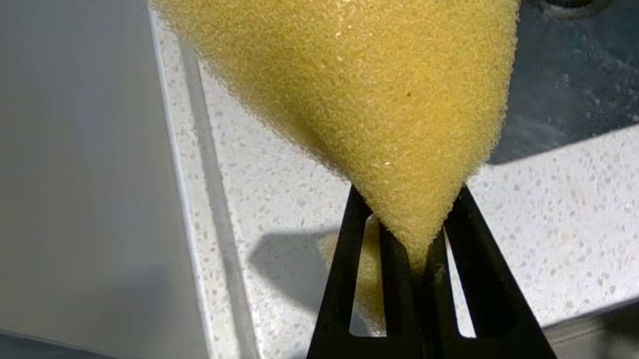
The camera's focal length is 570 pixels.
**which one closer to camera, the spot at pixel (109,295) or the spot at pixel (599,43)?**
The spot at pixel (109,295).

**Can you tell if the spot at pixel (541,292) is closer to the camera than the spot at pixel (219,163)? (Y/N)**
Y.

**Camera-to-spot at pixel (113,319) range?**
188 mm.

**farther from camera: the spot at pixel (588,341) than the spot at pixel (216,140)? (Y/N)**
Y.

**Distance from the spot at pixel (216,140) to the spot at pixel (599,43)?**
477 mm.

